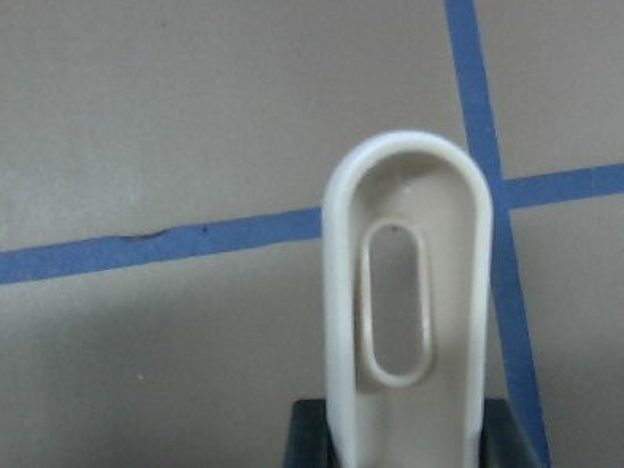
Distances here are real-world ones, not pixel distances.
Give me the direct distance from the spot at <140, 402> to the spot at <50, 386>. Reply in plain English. The segment joining the spot at <140, 402> and the spot at <50, 386> has a length of 0.028 meters.
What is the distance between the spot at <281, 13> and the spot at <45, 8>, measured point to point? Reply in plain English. The 3D distance between the spot at <281, 13> and the spot at <45, 8> comes to 0.074 meters.
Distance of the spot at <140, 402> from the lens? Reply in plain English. The spot at <140, 402> has a depth from the camera of 0.224 meters.
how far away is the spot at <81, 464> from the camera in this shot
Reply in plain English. From the look of it, the spot at <81, 464> is 0.222 meters from the camera.
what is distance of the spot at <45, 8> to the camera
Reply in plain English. Along the camera's viewing axis, the spot at <45, 8> is 0.239 meters out.
